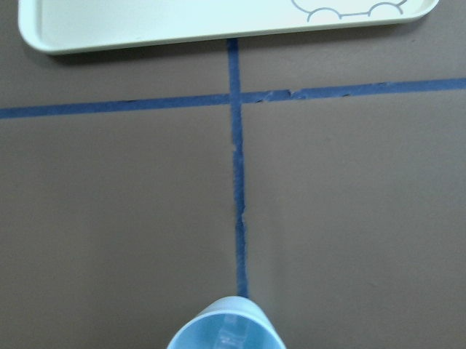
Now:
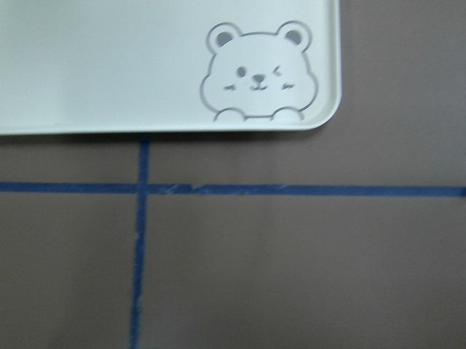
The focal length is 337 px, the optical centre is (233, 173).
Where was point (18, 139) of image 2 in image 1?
[97, 58]
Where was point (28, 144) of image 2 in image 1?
[109, 62]
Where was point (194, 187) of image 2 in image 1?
[291, 92]
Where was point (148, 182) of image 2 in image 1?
[241, 91]
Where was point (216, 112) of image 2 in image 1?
[309, 12]
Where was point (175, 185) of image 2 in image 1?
[270, 91]
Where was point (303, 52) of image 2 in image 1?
out of view
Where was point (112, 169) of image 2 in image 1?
[201, 81]
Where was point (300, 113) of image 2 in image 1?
[399, 8]
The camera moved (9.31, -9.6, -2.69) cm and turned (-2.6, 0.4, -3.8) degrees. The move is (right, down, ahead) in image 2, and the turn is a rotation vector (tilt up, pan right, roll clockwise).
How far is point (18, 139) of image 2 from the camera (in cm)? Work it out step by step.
Same point in image 1: (97, 58)
Lens distortion: small
Without the rotation = (97, 58) rotated by (2.6, -0.4, 3.8) degrees = (100, 31)
Shift in y = 31 - 139 = -108 px
Pixels from centre = 31 - 173 = -142 px
Depth = (focal length * move down - pixels from centre * move ahead) / shift = (337 * (-9.6) - (-142) * (-2.69)) / (-108) = (-3235.2 - 381.98) / (-108) = -3617.18 / (-108) = 33.5 cm
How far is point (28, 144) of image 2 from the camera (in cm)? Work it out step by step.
Same point in image 1: (109, 62)
Lens distortion: small
Without the rotation = (109, 62) rotated by (2.6, -0.4, 3.8) degrees = (113, 36)
Shift in y = 36 - 144 = -108 px
Pixels from centre = 36 - 173 = -137 px
Depth = (focal length * move down - pixels from centre * move ahead) / shift = (337 * (-9.6) - (-137) * (-2.69)) / (-108) = (-3235.2 - 368.53) / (-108) = -3603.73 / (-108) = 33.4 cm
